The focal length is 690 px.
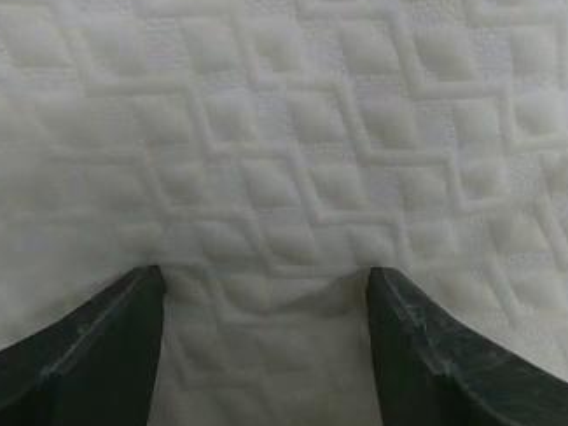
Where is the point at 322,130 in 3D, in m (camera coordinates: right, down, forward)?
(0.007, -0.016, 0.132)

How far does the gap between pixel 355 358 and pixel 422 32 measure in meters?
0.070

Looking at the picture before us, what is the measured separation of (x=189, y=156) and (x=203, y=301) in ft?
0.104

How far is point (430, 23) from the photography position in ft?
0.416

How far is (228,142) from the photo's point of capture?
0.430 ft

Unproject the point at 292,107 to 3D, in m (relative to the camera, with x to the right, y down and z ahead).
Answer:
(0.002, -0.020, 0.130)

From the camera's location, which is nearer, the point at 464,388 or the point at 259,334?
the point at 464,388

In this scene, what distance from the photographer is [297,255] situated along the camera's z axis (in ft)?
0.459

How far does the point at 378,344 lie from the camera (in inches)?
4.96

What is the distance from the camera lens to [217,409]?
150mm

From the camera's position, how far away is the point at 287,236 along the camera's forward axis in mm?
138

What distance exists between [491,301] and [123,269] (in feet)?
0.258

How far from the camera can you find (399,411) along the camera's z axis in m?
0.106

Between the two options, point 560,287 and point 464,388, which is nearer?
point 464,388

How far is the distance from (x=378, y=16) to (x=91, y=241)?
0.073 m

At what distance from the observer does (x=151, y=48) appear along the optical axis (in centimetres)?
12.5

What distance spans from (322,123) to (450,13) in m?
0.031

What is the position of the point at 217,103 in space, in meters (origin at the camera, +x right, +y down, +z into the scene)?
(-0.013, -0.021, 0.129)

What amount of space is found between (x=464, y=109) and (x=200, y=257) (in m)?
0.060

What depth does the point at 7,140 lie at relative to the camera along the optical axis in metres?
0.129
